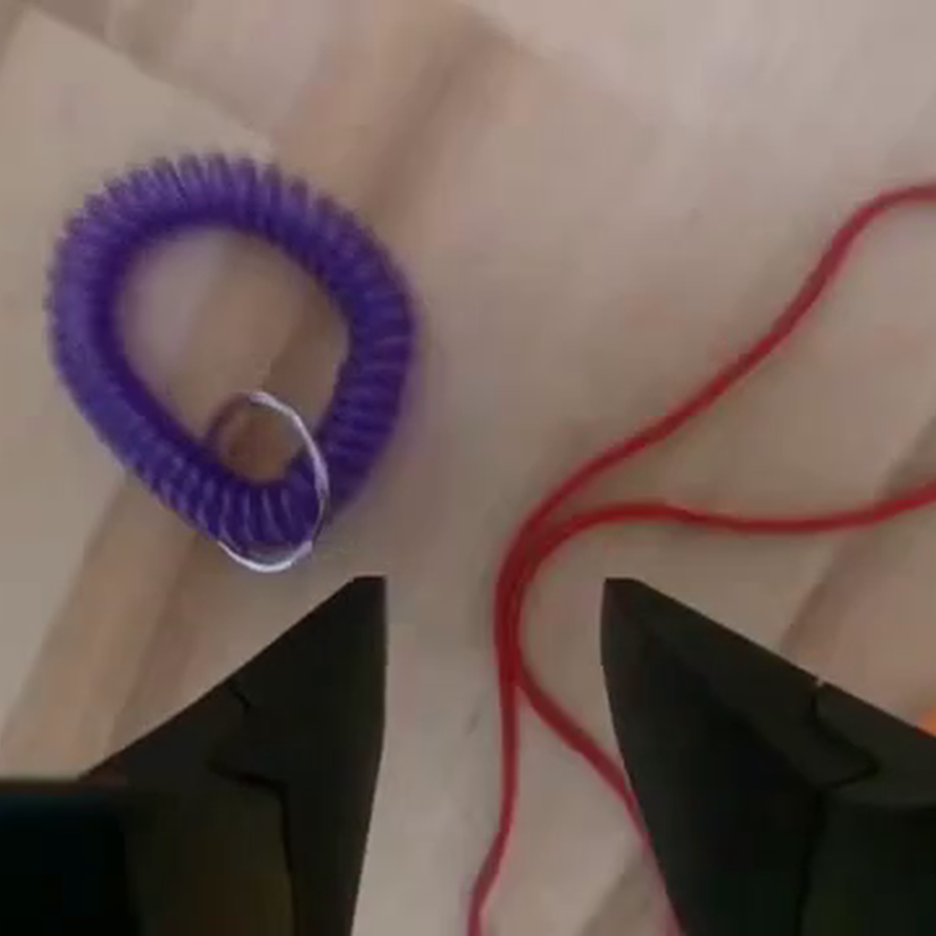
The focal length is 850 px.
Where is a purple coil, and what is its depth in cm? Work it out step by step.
Location: (188, 193)
Endpoints: (93, 194), (367, 468)
Apparent size = √((367 - 93)² + (468 - 194)²) = 387 px
True size ≈ 5.4 cm
Distance from the camera = focal length × true size / apparent size = 850 × 5.4 / 387 = 11.9 cm
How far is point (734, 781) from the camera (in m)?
0.07
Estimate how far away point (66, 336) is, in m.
0.12
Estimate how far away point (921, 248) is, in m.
0.10
